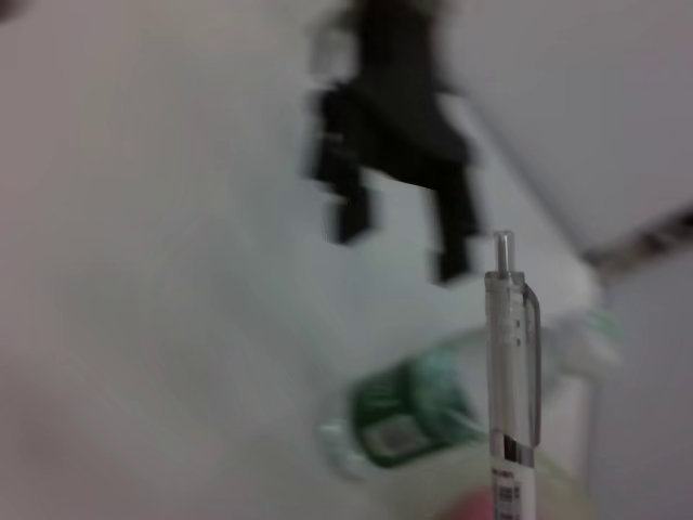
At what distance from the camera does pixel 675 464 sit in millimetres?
533

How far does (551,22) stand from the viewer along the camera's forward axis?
697mm

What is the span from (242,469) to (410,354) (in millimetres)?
182

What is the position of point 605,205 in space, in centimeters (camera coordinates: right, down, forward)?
(30.1, -6.8, 79.0)

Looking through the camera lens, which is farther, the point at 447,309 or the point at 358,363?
the point at 447,309

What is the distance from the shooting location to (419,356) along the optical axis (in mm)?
364

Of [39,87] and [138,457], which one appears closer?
[138,457]

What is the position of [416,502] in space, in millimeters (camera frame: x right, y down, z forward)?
(42, 160, 439)

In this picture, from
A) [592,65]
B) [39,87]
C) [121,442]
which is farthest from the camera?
[592,65]

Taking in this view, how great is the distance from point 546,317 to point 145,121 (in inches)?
17.63

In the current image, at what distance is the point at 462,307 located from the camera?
581 mm

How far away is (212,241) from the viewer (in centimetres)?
40.8

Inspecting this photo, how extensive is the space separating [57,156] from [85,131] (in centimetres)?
2.6

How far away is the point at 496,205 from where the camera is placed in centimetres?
70.9

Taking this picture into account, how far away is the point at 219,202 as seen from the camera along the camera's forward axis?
0.424 metres

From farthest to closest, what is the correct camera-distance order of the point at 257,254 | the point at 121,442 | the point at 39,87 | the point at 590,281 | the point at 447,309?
1. the point at 590,281
2. the point at 447,309
3. the point at 257,254
4. the point at 39,87
5. the point at 121,442

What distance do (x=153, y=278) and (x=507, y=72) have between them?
0.519m

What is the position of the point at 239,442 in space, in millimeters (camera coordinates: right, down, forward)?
(-63, 100, 362)

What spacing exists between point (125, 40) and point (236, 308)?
185mm

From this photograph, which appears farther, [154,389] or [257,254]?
[257,254]

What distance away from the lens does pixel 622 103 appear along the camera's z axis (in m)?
0.719

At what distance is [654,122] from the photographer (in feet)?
2.360

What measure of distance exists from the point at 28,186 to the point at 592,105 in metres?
0.597
